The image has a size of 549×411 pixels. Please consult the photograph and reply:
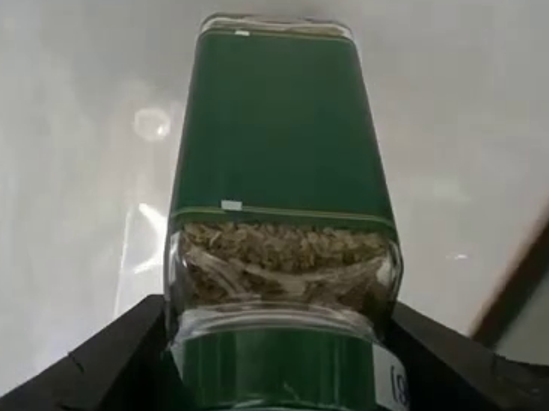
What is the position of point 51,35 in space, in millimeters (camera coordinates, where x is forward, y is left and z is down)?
(146, 69, -53)

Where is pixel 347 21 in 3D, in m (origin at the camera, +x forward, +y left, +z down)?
(0.161, -0.023, -0.059)

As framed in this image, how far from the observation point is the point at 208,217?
0.081 meters

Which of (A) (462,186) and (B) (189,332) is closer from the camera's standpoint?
(B) (189,332)

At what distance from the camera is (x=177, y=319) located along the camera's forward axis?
0.261ft

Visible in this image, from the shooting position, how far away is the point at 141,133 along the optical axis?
16.8cm

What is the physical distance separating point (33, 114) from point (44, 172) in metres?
0.022

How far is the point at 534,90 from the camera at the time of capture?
0.186 metres

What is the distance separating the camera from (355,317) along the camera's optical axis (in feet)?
0.260

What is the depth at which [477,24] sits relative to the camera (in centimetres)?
17.0

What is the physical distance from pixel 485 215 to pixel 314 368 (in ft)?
0.549

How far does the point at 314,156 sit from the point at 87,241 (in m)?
0.127

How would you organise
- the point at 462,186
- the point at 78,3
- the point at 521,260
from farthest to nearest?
the point at 521,260 → the point at 462,186 → the point at 78,3

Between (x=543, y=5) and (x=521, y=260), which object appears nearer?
(x=543, y=5)

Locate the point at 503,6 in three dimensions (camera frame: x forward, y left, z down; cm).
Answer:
(16.8, -7.3, -6.4)

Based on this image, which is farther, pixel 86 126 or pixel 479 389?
pixel 86 126

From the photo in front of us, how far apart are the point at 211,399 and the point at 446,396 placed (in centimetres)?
3.6

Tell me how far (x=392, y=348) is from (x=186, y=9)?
0.382 feet

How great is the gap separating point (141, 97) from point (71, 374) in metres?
0.115

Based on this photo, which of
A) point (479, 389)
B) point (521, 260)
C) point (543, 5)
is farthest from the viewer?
point (521, 260)

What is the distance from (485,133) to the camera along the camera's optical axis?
0.629ft

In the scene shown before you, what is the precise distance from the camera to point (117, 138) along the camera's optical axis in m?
0.167

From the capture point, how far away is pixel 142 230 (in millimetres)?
188
